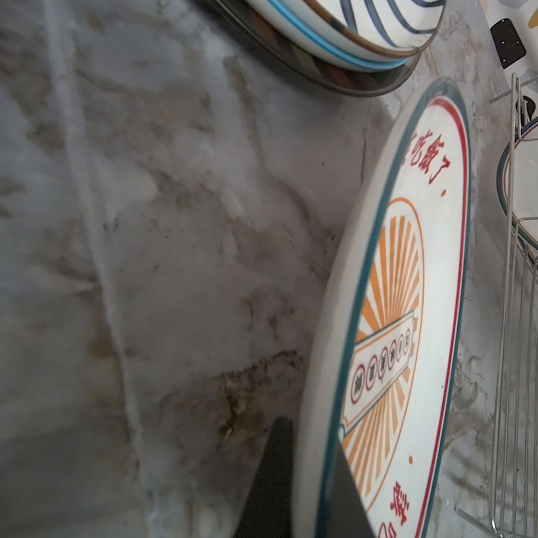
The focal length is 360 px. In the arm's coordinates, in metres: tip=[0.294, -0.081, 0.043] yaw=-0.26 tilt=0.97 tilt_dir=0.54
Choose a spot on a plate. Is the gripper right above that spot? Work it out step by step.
Plate: at (382, 360)
Spot straight below the gripper: (217, 414)
Offset right in the image ~ 0.064 m
Offset up in the image ~ 0.012 m
Image right, in the arm's axes = (cos(yaw), sin(yaw)) = (cos(-0.26), sin(-0.26)) = (0.966, -0.257)
Image up, in the arm's axes = (-sin(yaw), cos(yaw)) = (0.257, 0.966)
Move = offset right * image right + offset up * image up = 0.064 * (0.966, -0.257) + 0.012 * (0.257, 0.966) = (0.065, -0.005) m
New position = tip + move = (0.294, -0.081) + (0.065, -0.005) = (0.359, -0.086) m
Distance to move = sqrt(0.065**2 + (-0.005)**2) = 0.065 m
Lined up (within 0.02 m)? 0.065 >= 0.02, so no
